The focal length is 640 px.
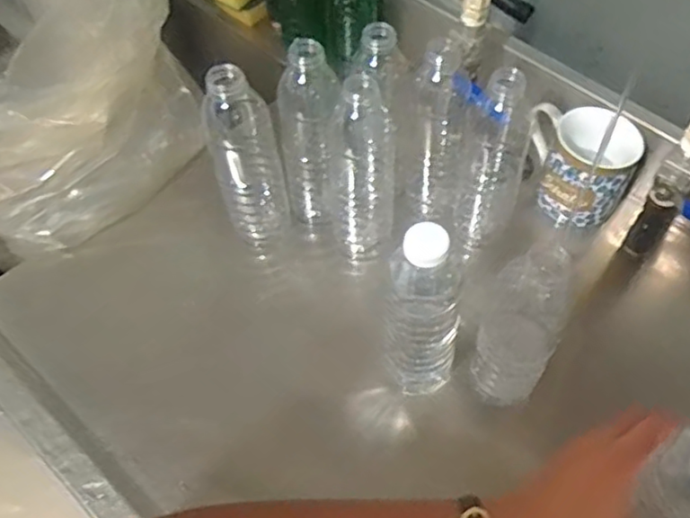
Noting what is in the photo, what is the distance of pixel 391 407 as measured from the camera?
58.4 cm

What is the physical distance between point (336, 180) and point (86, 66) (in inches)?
10.40

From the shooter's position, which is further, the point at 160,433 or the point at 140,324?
the point at 140,324

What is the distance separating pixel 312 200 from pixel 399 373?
0.698 feet

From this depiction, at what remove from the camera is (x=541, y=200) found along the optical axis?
675 mm

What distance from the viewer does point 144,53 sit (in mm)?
636

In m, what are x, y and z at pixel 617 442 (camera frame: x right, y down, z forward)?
(0.177, 0.118, 0.396)

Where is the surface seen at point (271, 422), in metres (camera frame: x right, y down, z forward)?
(-0.063, 0.149, 0.605)

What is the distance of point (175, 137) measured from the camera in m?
0.786

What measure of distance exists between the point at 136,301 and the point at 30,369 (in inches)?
4.25

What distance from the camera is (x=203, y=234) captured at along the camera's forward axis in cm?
68.6

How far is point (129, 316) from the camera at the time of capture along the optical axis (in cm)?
67.1

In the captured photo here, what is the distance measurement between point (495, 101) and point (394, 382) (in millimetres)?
265

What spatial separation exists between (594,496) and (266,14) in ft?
2.492

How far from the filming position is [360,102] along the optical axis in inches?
20.83

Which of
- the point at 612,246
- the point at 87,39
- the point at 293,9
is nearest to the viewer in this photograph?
the point at 87,39

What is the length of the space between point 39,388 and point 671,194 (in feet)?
1.954

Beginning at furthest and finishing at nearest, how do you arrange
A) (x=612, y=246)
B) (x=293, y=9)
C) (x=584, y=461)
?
(x=293, y=9), (x=612, y=246), (x=584, y=461)

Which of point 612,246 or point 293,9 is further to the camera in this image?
point 293,9

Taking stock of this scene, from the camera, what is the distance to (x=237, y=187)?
606mm

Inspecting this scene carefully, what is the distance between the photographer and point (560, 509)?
1.291 ft

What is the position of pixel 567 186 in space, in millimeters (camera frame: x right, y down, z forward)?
(234, -76, 640)

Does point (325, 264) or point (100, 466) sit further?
point (325, 264)
